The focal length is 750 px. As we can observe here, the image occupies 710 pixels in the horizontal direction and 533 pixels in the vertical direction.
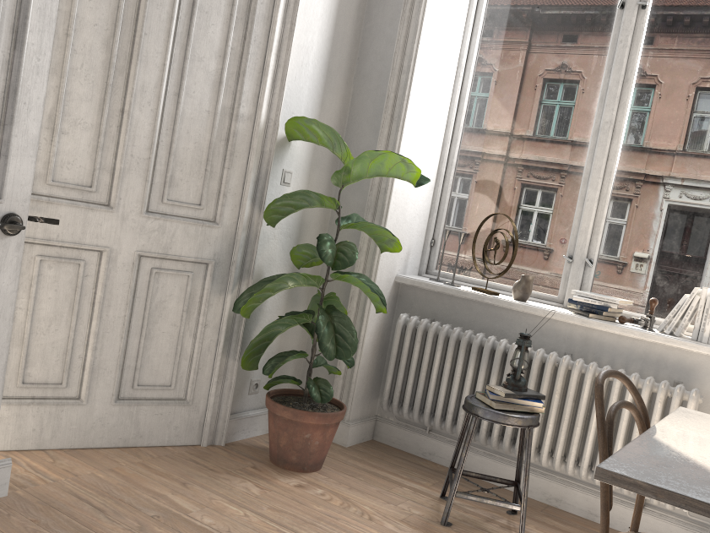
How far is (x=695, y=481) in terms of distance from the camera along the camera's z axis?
5.52ft

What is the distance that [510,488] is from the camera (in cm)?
377

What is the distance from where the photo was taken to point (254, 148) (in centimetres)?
349

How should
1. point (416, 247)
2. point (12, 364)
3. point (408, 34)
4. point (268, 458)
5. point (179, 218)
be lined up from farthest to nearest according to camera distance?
point (416, 247), point (408, 34), point (268, 458), point (179, 218), point (12, 364)

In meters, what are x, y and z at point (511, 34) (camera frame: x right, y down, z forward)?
(0.86, -1.27, 4.13)

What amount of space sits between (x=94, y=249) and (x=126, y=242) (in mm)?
136

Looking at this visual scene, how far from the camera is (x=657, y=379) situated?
344 cm

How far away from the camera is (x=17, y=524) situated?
2509 mm

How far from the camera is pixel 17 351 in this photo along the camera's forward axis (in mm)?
3089

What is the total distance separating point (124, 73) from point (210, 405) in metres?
1.56

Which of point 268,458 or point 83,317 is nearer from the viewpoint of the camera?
point 83,317

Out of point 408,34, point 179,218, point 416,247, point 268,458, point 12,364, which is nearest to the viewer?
point 12,364

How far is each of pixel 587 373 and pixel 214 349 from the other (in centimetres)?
174

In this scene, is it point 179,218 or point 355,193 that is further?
point 355,193

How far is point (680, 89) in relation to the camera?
366 cm

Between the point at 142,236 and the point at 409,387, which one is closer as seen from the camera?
the point at 142,236

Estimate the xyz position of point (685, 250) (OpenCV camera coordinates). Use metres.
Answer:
(1.59, -0.08, 3.62)

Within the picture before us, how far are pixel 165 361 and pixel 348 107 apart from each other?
167 cm

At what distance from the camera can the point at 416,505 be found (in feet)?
11.0

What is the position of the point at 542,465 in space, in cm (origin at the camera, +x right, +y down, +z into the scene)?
(89, 95, 355)

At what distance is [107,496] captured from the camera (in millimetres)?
2859

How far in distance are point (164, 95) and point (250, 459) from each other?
172 centimetres

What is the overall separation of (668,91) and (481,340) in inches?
59.9
